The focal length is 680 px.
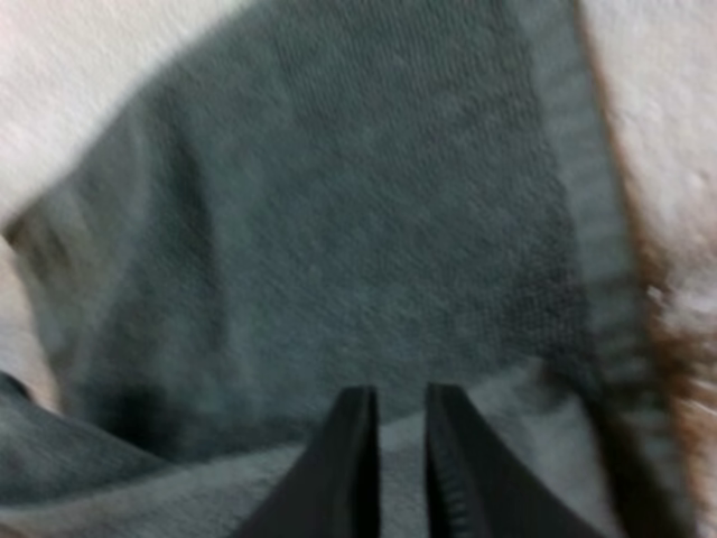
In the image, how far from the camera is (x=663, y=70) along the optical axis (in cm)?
13.7
